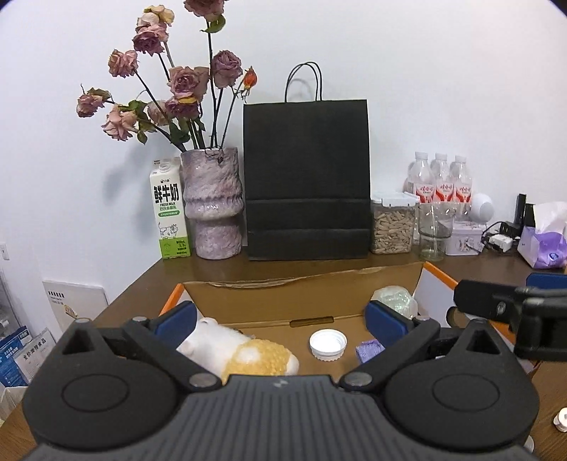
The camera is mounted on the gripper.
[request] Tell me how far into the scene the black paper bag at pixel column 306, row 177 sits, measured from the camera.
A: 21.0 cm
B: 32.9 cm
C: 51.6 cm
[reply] C
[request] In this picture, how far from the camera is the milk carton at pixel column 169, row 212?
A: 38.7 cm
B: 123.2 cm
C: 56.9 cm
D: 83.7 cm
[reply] C
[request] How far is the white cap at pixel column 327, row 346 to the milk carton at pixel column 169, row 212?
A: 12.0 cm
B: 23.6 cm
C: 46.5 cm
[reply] C
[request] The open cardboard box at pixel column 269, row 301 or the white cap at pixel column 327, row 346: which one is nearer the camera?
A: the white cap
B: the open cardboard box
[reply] A
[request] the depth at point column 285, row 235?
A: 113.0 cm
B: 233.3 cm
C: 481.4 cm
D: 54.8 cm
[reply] D
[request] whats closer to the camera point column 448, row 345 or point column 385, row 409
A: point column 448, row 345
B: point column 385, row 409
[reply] B
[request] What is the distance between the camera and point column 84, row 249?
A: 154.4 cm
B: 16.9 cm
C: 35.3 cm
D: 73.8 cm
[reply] D
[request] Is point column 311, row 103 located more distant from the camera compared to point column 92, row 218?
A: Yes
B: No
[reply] B
